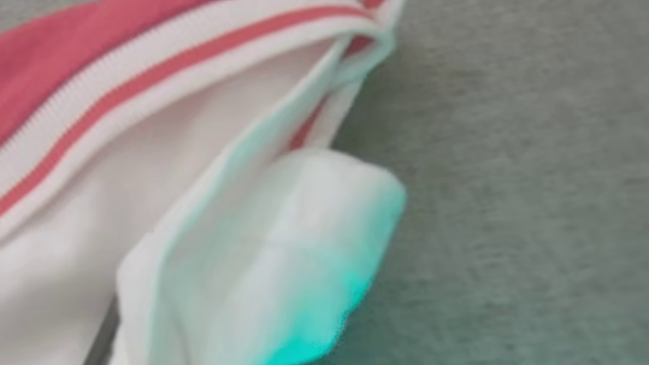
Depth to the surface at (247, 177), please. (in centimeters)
8.8 cm
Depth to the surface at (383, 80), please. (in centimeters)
13.0 cm
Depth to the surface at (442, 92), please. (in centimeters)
12.6 cm
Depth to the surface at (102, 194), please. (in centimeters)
9.7 cm
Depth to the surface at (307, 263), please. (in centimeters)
8.0 cm
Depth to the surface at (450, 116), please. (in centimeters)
12.2 cm
